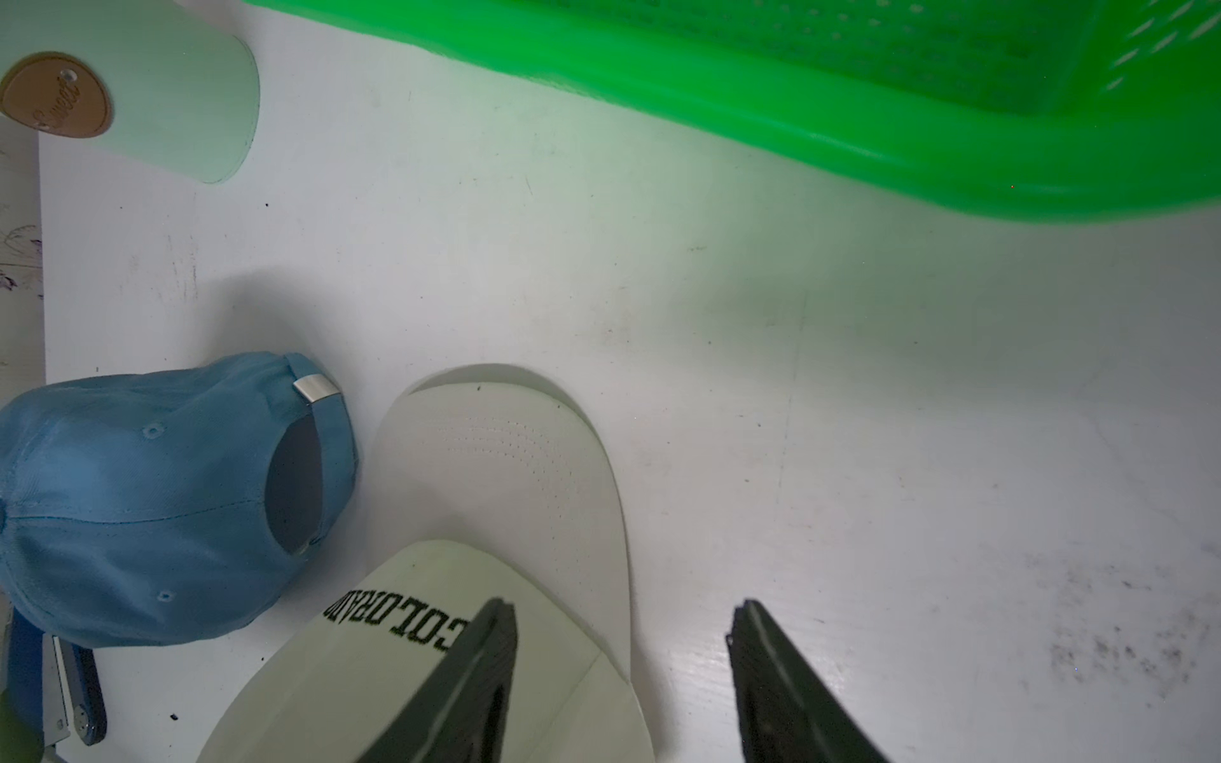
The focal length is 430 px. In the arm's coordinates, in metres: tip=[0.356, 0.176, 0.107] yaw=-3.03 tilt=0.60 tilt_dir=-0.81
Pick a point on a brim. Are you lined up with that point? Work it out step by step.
Brim: at (516, 475)
Going straight down, the gripper lands at: (705, 502)
Error right in the picture ≈ -0.100 m
Error up in the picture ≈ 0.001 m
Picture right, in the arm's axes = (cos(yaw), sin(yaw)) = (cos(-3.03), sin(-3.03)) = (-0.994, -0.111)
Picture up, in the arm's axes = (-sin(yaw), cos(yaw)) = (0.111, -0.994)
Move = error right × picture right + error up × picture up = -0.100 × (-0.994, -0.111) + 0.001 × (0.111, -0.994) = (0.100, 0.010) m
Goal = tip + move = (0.356, 0.176) + (0.100, 0.010) = (0.456, 0.186) m
Distance to move = √(0.100² + 0.010²) = 0.100 m
Lined up (within 0.02 m)? 0.100 ≥ 0.02, so no
